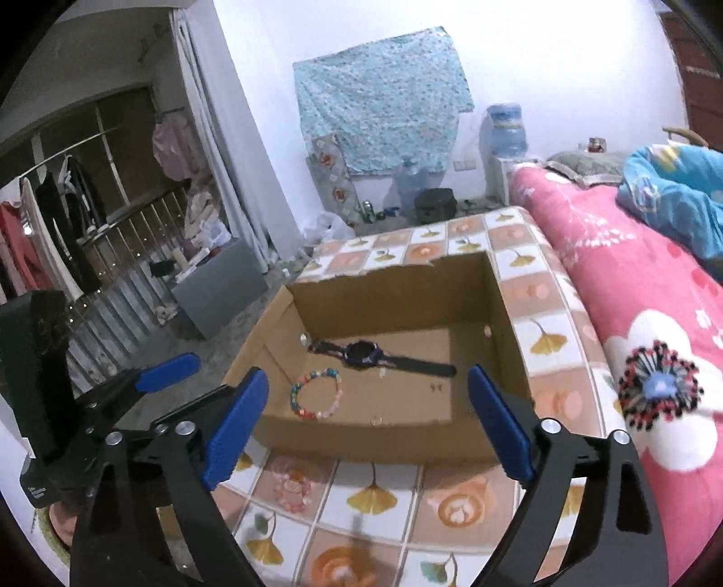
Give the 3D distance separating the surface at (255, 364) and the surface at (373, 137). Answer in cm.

approx 202.1cm

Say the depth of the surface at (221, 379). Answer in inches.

Around 45.1in.

